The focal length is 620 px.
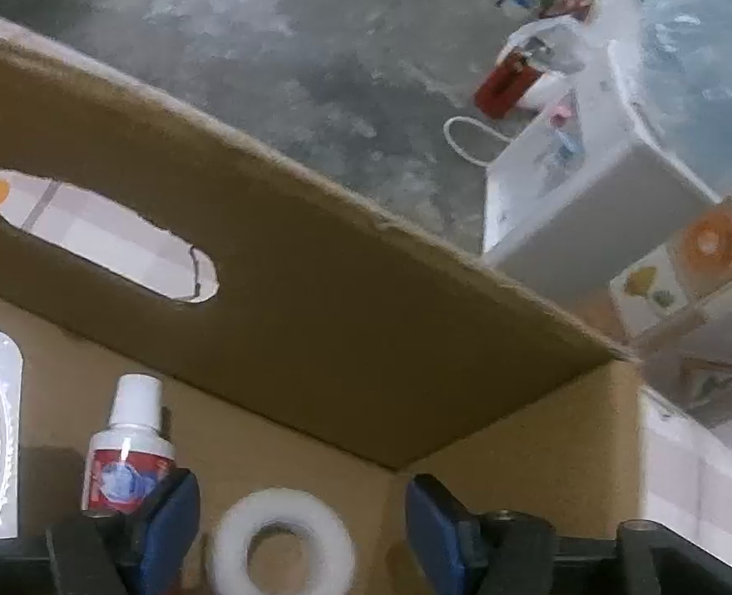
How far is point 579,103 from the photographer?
83.5cm

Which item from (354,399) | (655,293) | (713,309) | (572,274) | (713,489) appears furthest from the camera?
(572,274)

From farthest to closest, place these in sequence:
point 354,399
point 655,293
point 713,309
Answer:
point 655,293 > point 713,309 > point 354,399

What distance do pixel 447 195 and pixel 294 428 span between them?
82.9 centimetres

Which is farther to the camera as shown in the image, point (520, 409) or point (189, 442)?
point (189, 442)

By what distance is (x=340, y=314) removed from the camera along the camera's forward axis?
16.5 cm

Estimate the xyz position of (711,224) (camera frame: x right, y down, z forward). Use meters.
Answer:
(0.358, -0.080, 0.572)

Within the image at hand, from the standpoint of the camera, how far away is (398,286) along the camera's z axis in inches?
6.01

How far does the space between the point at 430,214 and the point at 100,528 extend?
2.964 feet

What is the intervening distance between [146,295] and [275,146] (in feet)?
2.442

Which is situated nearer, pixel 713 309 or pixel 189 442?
pixel 189 442

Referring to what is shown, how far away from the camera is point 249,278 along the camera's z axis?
0.161m

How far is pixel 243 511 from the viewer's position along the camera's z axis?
0.617 feet

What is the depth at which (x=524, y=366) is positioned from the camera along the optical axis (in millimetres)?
164

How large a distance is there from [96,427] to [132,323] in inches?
1.45

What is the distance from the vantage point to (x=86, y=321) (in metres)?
0.190

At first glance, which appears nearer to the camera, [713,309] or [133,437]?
[133,437]

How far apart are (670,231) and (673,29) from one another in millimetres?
266

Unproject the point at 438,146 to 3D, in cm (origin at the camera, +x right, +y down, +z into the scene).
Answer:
(12.9, -26.5, 106.8)

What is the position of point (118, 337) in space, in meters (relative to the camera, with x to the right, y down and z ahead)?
(-0.081, 0.012, 0.193)

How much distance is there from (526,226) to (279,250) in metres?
0.768

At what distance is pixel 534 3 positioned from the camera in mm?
1660

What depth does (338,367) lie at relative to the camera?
18.2 centimetres
